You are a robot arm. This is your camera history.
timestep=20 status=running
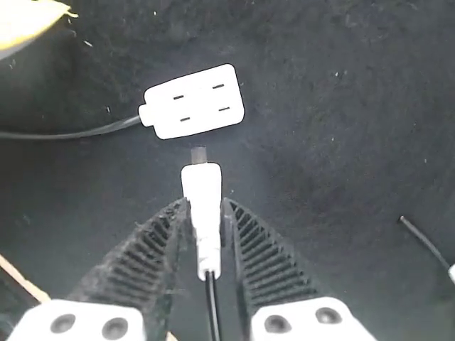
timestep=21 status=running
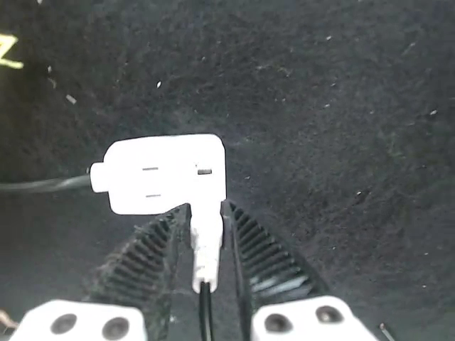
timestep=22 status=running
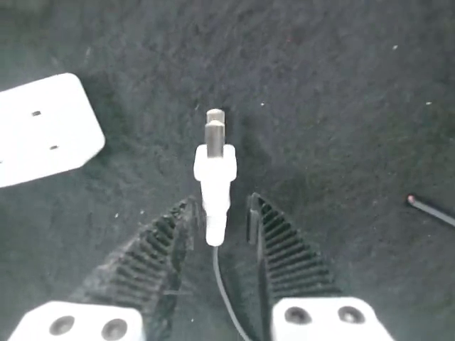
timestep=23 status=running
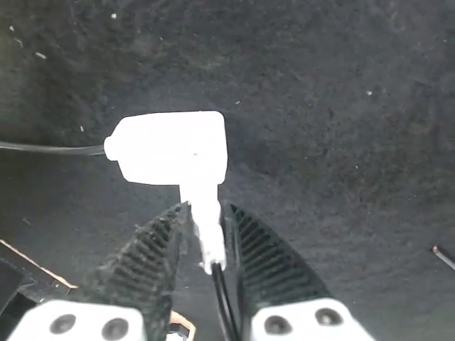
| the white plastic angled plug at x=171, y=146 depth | 5 inches |
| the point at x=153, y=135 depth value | 5 inches |
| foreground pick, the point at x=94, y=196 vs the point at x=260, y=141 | The point at x=260, y=141 |
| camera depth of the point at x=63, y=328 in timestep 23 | 3 inches |
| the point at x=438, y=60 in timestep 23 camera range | 5 inches |
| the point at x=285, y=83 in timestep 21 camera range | 5 inches |
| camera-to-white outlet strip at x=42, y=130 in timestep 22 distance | 4 inches |
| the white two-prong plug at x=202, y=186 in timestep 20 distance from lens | 5 inches |
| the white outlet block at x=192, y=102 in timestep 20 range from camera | 7 inches |
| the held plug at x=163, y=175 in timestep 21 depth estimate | 5 inches |
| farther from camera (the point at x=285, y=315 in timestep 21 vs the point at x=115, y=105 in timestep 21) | The point at x=115, y=105 in timestep 21 |
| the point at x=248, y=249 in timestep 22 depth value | 6 inches |
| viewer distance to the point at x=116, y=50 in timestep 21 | 5 inches |
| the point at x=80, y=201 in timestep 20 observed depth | 8 inches |
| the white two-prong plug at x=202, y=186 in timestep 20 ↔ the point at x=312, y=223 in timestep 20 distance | 5 inches |
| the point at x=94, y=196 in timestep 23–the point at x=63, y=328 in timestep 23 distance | 5 inches |
